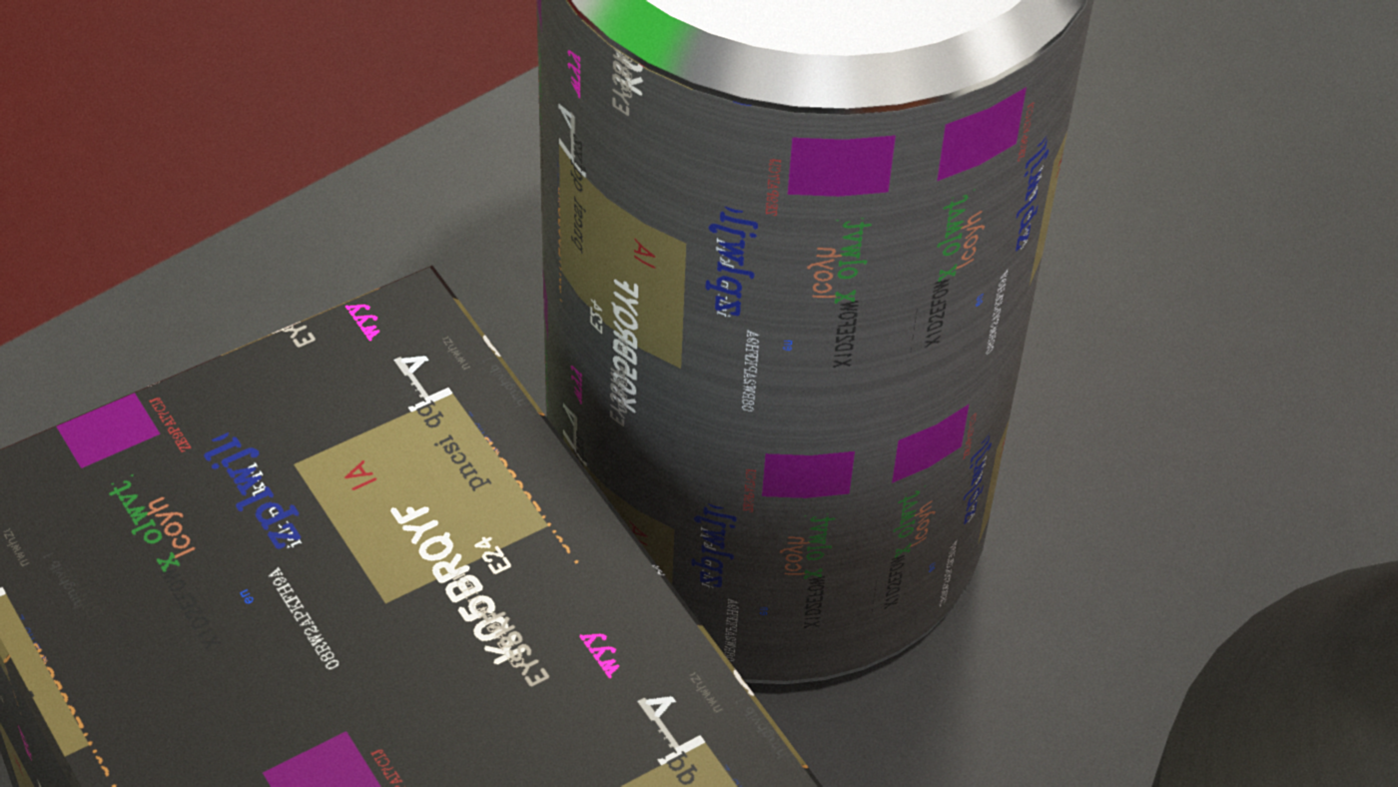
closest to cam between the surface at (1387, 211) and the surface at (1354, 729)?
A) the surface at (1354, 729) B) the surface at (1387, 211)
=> A) the surface at (1354, 729)
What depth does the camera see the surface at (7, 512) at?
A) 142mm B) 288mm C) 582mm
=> B) 288mm
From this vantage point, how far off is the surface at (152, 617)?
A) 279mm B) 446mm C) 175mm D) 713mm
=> A) 279mm
